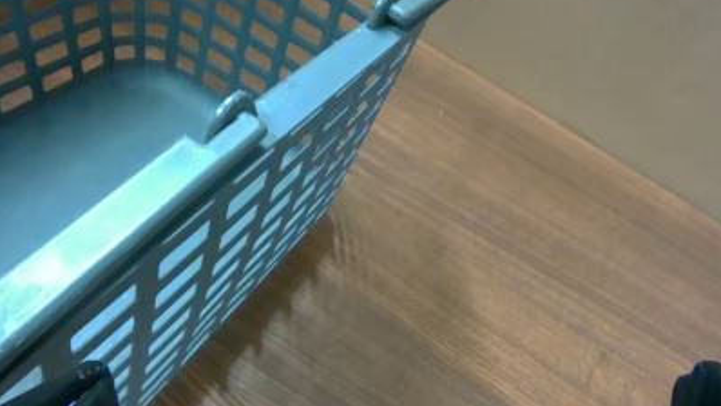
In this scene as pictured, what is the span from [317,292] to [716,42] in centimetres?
47.6

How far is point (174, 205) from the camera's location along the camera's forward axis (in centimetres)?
14.8

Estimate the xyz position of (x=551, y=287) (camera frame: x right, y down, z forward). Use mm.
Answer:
(179, 79, 541)

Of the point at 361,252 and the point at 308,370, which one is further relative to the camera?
the point at 361,252

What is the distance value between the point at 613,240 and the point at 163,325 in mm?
489

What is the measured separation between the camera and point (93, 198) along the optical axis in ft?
1.466

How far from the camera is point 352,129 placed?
1.149ft

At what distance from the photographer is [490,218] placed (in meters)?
0.579

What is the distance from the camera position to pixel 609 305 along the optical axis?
21.41 inches

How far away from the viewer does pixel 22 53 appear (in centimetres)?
44.3

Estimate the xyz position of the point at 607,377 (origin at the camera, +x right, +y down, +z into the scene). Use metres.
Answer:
(0.211, 0.149, 0.490)

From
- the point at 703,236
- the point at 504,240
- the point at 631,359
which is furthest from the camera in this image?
the point at 703,236

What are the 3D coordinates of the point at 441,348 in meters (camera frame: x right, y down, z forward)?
(0.065, 0.117, 0.471)

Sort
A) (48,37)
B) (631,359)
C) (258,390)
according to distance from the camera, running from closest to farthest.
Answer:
1. (258,390)
2. (48,37)
3. (631,359)

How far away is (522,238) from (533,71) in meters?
0.242

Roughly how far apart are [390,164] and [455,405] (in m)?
0.248

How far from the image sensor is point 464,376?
1.510 feet

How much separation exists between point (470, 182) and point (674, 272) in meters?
0.237

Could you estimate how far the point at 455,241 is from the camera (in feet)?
1.800

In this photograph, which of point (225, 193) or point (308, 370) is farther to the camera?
point (308, 370)

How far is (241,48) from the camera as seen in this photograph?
1.626 feet

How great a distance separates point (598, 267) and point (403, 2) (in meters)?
0.427

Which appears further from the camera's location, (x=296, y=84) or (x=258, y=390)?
(x=258, y=390)
